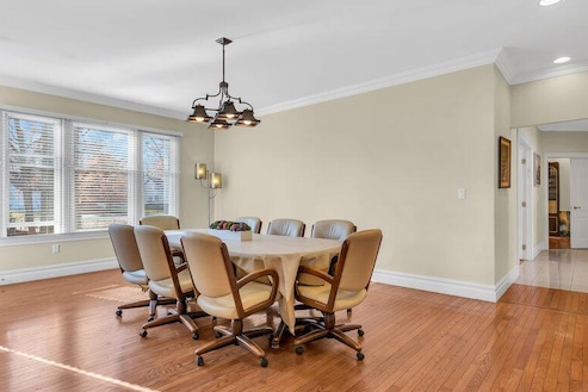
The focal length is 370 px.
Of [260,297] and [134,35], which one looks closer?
[260,297]

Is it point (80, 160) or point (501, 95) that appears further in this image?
point (80, 160)

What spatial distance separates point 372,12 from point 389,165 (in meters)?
2.23

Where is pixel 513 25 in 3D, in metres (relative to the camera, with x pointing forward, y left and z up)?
(3.51, -2.03, 1.58)

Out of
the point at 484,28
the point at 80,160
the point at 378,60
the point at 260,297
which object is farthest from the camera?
the point at 80,160

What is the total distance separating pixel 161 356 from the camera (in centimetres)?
271

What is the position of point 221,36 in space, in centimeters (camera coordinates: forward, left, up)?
(360, 72, 156)

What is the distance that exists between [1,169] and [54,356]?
3247mm

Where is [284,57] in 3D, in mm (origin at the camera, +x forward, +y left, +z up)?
(4206, 114, 1570)

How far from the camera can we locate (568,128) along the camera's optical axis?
7575mm

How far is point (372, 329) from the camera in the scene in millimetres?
3311

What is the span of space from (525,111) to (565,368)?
3.34 meters

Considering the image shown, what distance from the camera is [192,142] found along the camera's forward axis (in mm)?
7003

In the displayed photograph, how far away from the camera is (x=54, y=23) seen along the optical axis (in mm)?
3310

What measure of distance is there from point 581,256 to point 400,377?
6.64 m

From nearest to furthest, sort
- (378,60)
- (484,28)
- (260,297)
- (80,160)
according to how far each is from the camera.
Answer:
1. (260,297)
2. (484,28)
3. (378,60)
4. (80,160)

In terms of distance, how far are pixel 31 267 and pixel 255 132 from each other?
400 cm

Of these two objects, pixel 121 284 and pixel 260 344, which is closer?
pixel 260 344

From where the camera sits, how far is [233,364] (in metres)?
2.62

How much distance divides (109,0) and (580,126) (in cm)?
832

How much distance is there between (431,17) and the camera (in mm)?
3314

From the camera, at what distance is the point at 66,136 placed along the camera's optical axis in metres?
5.31

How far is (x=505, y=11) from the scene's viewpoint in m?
3.25
